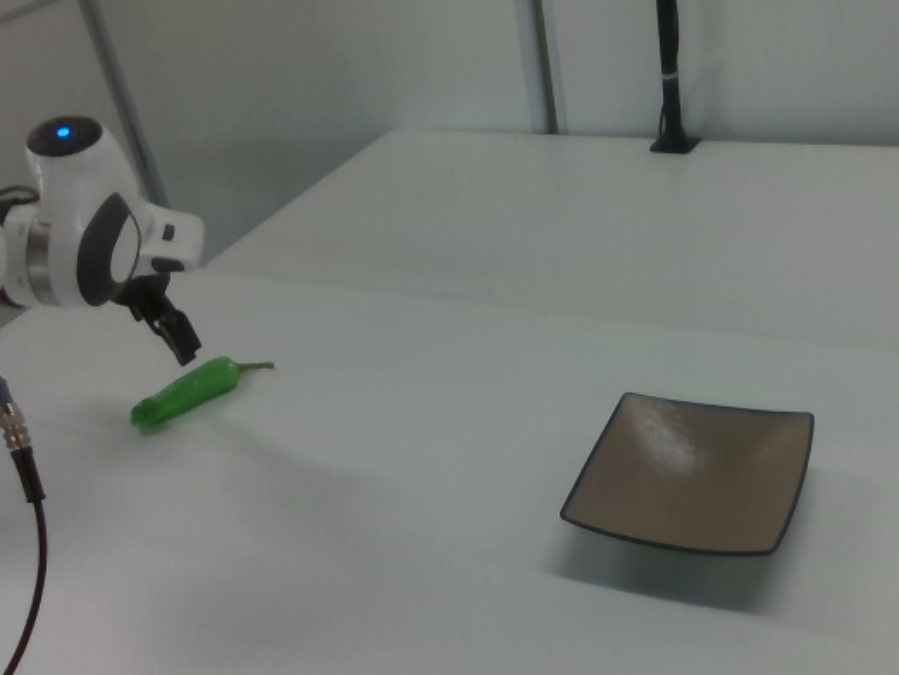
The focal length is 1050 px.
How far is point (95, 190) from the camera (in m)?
1.00
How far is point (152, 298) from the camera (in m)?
1.18
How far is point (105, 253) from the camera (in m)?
0.99
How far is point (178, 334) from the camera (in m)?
1.20
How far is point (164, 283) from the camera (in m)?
1.18
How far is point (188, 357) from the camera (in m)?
1.26
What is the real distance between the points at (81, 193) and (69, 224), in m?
0.03
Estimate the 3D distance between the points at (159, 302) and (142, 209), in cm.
13.2
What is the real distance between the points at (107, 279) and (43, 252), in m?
0.06
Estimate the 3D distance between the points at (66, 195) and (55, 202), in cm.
1.1
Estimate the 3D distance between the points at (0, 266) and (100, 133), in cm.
26.9
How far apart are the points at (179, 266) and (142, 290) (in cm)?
6.9
